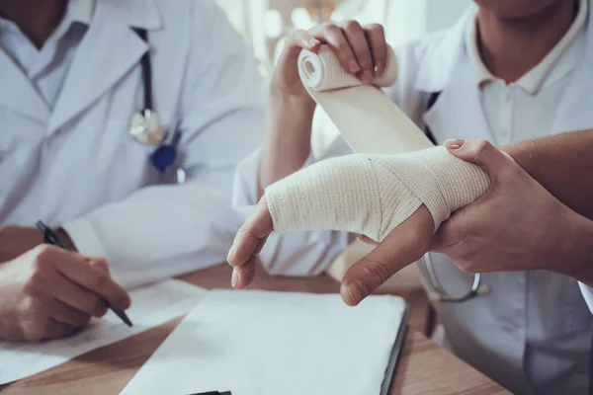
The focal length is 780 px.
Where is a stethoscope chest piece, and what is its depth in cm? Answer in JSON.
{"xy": [147, 127], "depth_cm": 98.4}
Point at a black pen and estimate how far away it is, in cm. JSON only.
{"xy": [58, 243], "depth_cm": 80.3}
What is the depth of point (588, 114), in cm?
82.2
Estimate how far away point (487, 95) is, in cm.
88.2
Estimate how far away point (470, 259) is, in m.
0.667
